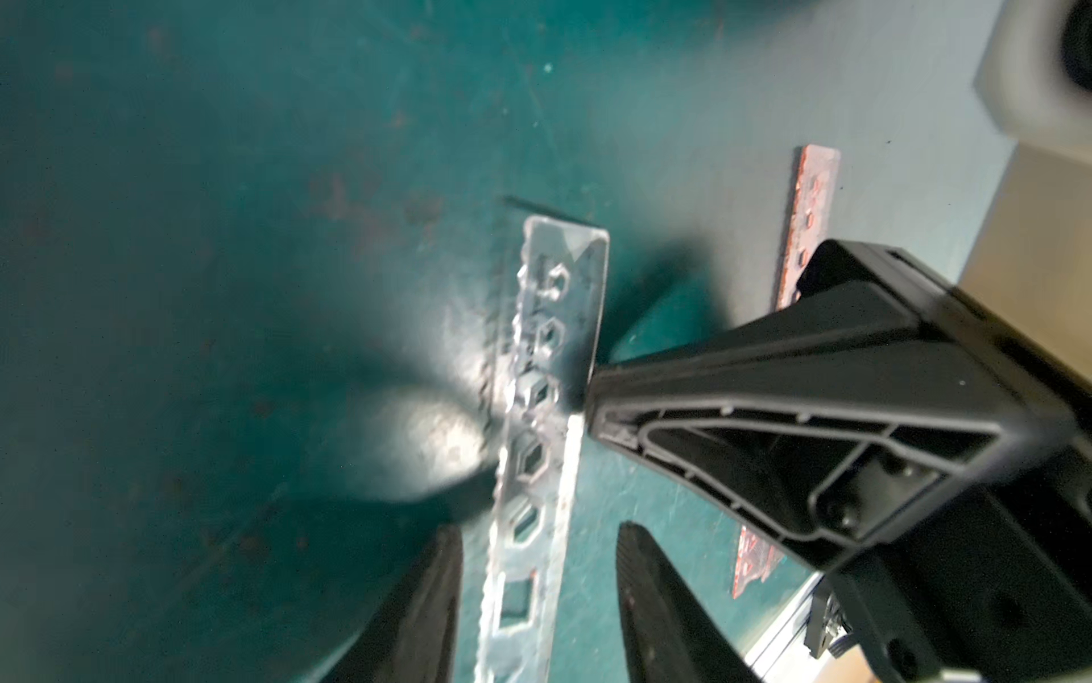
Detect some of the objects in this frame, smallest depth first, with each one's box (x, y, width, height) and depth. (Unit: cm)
clear plastic ruler: [475, 216, 134, 467], 8.9 cm
red ruler: [733, 145, 108, 453], 14.5 cm

